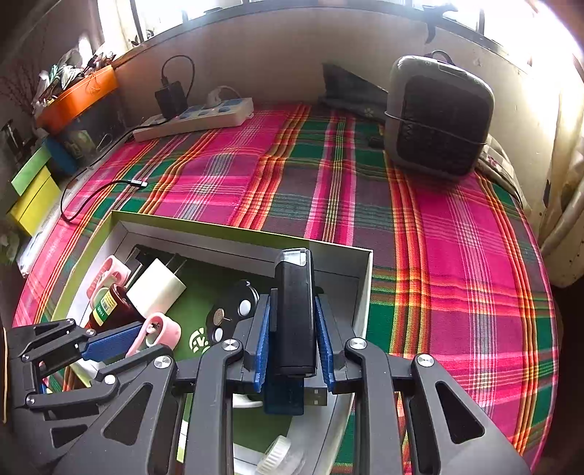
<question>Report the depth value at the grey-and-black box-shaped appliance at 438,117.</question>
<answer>15.7 cm.</answer>
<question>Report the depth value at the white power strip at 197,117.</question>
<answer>31.0 cm.</answer>
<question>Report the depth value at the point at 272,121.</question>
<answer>31.3 cm.</answer>
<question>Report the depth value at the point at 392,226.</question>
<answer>18.0 cm.</answer>
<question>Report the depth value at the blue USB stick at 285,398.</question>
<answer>9.7 cm.</answer>
